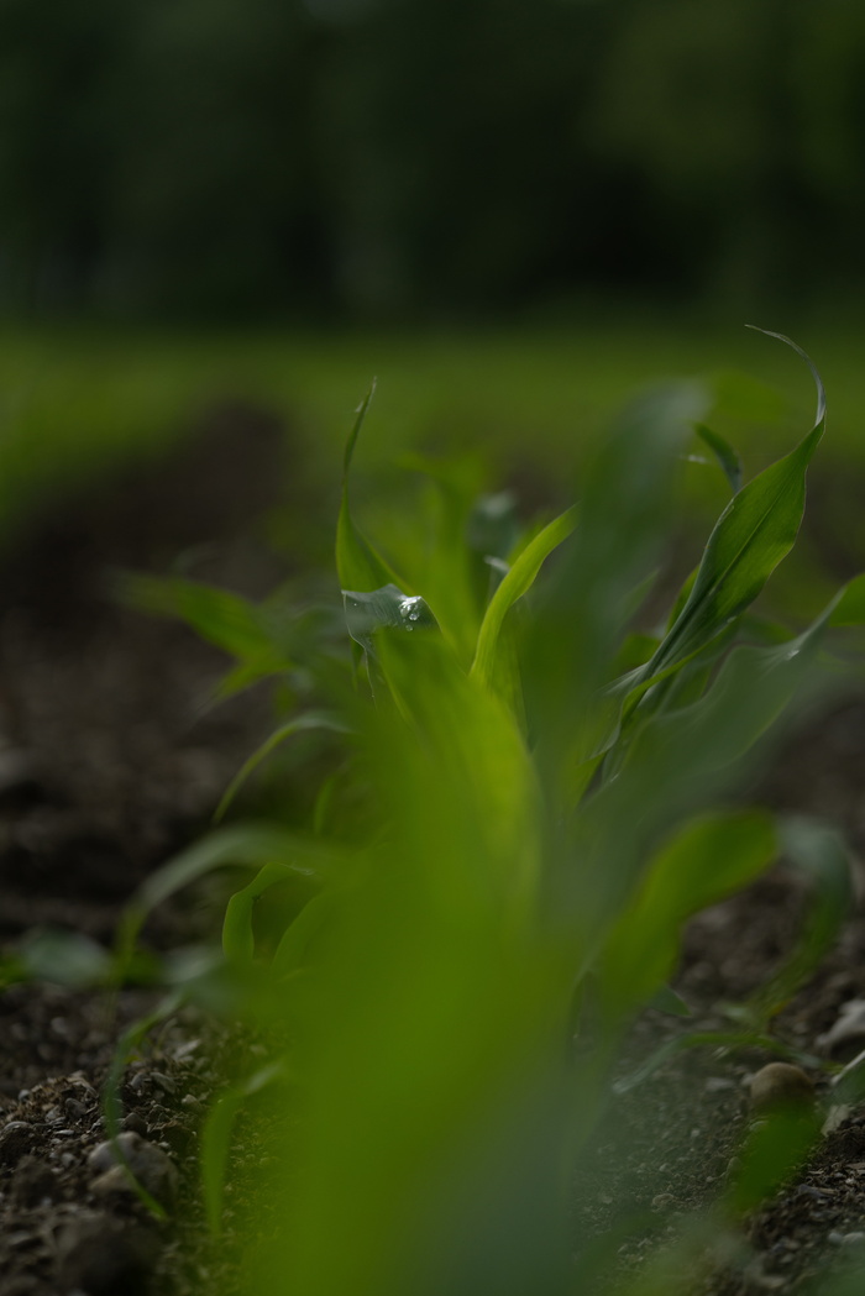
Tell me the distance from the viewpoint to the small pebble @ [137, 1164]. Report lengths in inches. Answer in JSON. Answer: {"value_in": 21.9}
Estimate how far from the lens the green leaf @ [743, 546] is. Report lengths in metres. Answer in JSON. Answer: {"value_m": 0.570}
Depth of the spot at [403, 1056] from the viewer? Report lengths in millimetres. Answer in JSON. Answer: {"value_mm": 402}
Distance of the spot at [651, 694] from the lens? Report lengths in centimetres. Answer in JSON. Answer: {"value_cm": 58.2}
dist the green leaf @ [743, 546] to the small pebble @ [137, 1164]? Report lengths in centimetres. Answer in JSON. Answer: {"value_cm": 26.2}
